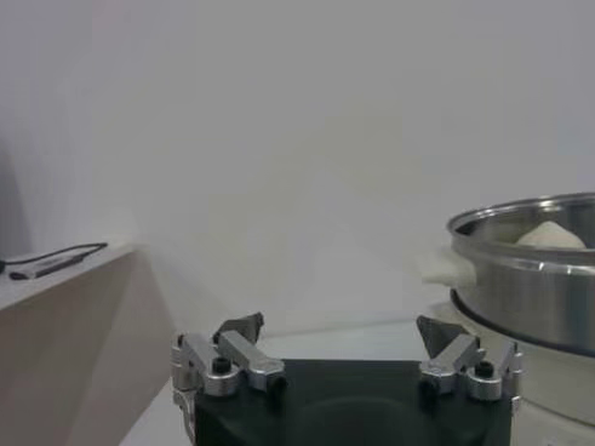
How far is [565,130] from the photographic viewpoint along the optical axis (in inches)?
24.46

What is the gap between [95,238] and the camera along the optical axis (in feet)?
2.50

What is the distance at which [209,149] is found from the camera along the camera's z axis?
0.71 metres

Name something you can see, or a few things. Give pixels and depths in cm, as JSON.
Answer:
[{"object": "steamer", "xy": [591, 279], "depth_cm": 24.2}]

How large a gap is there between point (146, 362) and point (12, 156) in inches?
17.82

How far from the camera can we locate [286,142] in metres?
0.69

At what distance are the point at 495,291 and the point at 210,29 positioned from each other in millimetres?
616

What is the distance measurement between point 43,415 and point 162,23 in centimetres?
78.6

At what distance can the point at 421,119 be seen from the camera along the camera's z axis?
653 mm

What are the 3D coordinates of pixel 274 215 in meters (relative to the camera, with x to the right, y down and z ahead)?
(-0.039, -0.014, 0.708)

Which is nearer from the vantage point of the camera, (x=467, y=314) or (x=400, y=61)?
(x=467, y=314)

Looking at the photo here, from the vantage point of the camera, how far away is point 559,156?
62.7 centimetres

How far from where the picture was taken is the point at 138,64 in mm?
708

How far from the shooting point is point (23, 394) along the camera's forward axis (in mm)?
826

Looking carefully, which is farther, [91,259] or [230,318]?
[230,318]

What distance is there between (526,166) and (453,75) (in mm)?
194

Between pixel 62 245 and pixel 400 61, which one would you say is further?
pixel 62 245

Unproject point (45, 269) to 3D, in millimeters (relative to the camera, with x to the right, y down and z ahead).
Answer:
(-321, 60, 530)
